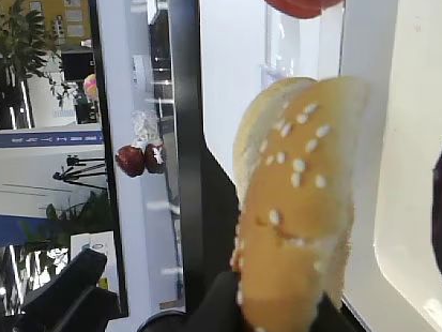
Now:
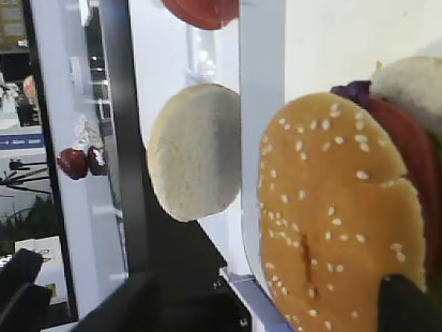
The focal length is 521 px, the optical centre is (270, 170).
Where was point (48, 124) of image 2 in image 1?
[108, 122]
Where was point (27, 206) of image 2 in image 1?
[82, 200]
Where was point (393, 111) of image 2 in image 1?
out of view
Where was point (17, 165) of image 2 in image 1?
[74, 161]
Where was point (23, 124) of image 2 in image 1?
[80, 122]
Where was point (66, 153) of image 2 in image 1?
[125, 151]
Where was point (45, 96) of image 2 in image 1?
[106, 95]
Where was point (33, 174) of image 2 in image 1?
[89, 169]
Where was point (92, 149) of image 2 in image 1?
[150, 147]
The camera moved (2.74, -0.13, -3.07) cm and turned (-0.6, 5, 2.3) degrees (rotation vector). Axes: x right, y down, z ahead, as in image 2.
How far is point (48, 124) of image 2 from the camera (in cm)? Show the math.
Same point in image 1: (108, 122)
Lens distortion: small
Without the rotation = (108, 122) rotated by (0.6, -5, -2.3) degrees = (54, 123)
Disparity in x = 54 - 48 = 6 px, too small to triangulate
Depth ≈ 154.3 cm
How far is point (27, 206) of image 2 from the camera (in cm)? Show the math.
Same point in image 1: (82, 200)
Lens distortion: small
Without the rotation = (82, 200) rotated by (0.6, -5, -2.3) degrees = (30, 204)
Disparity in x = 30 - 27 = 3 px, too small to triangulate
Depth ≈ 490.5 cm
